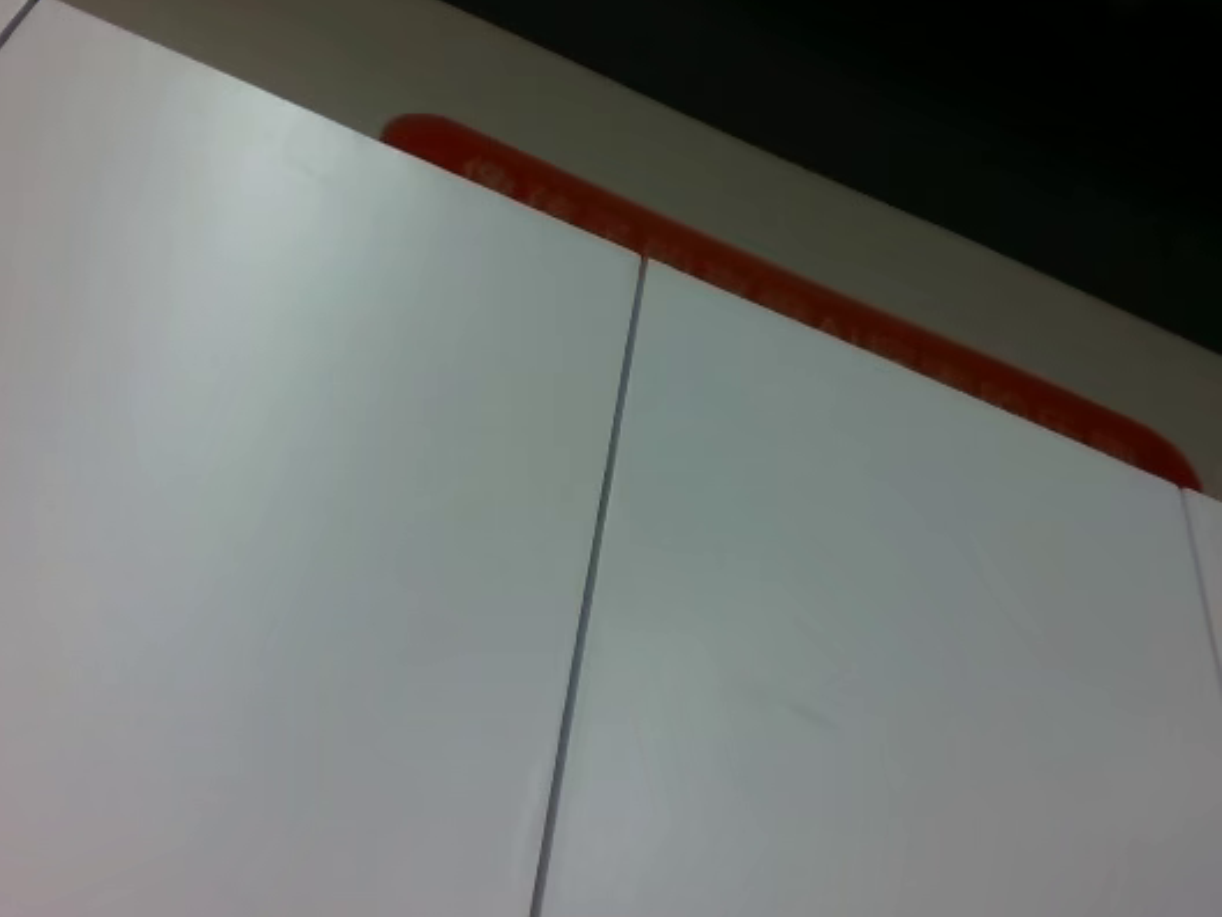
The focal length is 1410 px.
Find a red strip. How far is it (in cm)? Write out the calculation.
Position in the image: (1044, 401)
Opposite edges: (394, 121), (1194, 470)
Span in the image = √((1194 - 394)² + (470 - 121)²) = 873 px
Actual span ≈ 118.1 cm
Depth = focal length · actual span / span in the image = 1410 · 118.1 / 873 = 190.7 cm
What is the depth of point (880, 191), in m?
2.036
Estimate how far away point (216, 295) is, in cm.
71.1
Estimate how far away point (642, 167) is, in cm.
187.9
